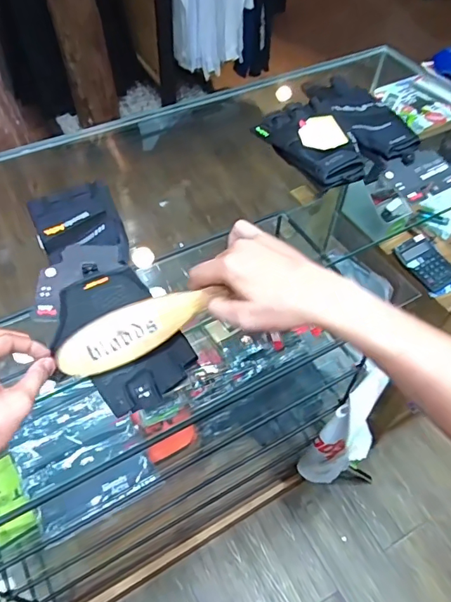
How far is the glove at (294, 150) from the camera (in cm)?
65.8
